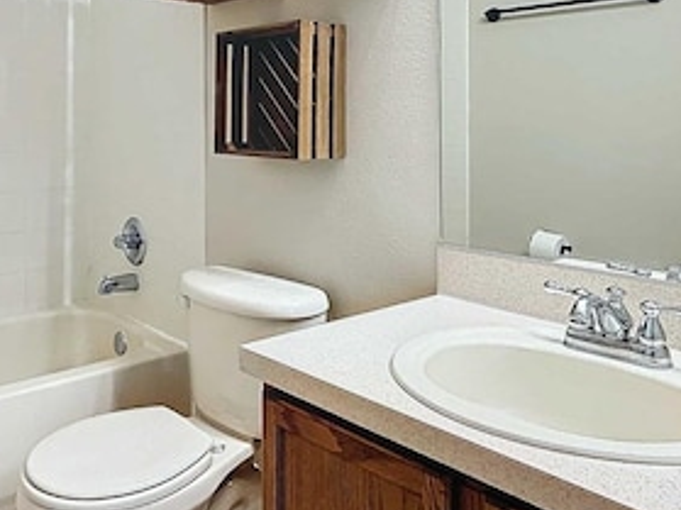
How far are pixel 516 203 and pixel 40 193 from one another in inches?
74.1

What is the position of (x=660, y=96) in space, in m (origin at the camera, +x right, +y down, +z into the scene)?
(0.53, -0.28, 1.20)

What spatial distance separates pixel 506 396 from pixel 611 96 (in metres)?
0.55

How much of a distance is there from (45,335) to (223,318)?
3.97 ft

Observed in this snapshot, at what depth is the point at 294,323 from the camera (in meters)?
1.62

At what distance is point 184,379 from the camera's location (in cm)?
220

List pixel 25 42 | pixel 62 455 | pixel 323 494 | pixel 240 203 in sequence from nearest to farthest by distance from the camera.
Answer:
1. pixel 323 494
2. pixel 62 455
3. pixel 240 203
4. pixel 25 42

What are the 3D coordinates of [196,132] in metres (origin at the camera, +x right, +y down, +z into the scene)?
(-0.45, -0.38, 2.07)

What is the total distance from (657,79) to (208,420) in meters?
1.30

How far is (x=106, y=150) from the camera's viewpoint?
2.49 m

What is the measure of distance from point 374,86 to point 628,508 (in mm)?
1071

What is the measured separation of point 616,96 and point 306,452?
31.6 inches

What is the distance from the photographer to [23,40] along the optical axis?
2.38 metres

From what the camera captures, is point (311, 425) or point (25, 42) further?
point (25, 42)

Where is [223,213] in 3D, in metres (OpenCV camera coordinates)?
(-0.35, -0.13, 2.01)

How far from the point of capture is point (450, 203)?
1481 millimetres

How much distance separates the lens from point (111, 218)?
98.4 inches

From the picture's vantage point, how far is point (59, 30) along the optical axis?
97.4 inches

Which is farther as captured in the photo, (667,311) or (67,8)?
(67,8)

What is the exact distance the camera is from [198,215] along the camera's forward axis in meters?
2.10

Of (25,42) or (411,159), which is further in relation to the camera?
(25,42)

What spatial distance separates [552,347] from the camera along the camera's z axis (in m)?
1.18

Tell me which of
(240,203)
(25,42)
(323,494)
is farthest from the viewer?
(25,42)
